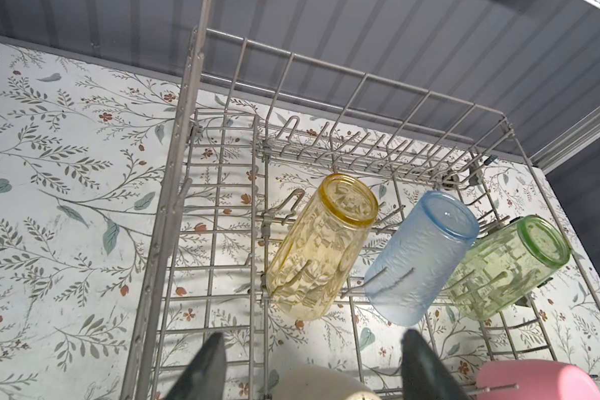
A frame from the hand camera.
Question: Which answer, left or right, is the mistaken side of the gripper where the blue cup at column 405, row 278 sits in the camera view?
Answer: left

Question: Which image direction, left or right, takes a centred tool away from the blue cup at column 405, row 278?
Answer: left

